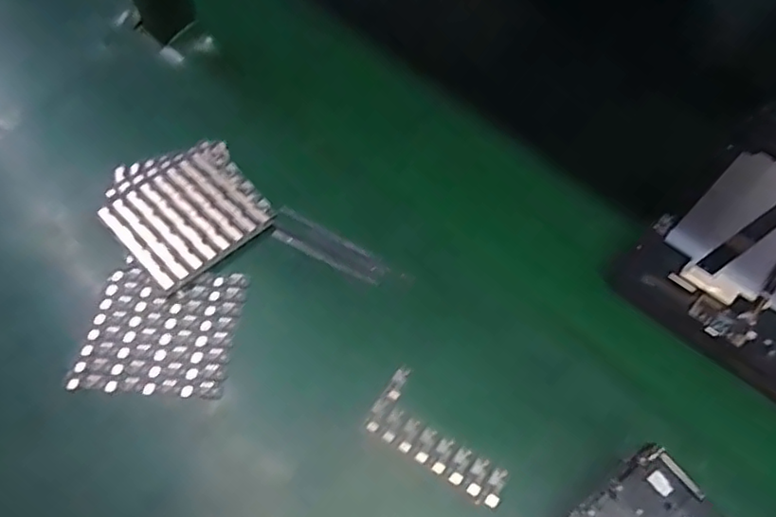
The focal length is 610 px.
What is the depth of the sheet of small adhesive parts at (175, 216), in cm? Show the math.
Edge pixels: (122, 245), (236, 165)
Actual span ~ 11.0 cm
Apparent span = sqrt((236 - 122)**2 + (245 - 165)**2) = 139 px
Distance = focal length * actual span / apparent span = 610 * 11.0 / 139 = 48.3 cm
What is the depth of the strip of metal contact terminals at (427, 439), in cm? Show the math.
Edge pixels: (379, 395), (506, 481)
Actual span ~ 9.5 cm
Apparent span = sqrt((506 - 379)**2 + (481 - 395)**2) = 153 px
Distance = focal length * actual span / apparent span = 610 * 9.5 / 153 = 37.9 cm
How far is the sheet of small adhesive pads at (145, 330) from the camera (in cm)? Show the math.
Edge pixels: (65, 387), (247, 277)
Actual span ~ 14.7 cm
Apparent span = sqrt((247 - 65)**2 + (387 - 277)**2) = 213 px
Distance = focal length * actual span / apparent span = 610 * 14.7 / 213 = 42.1 cm
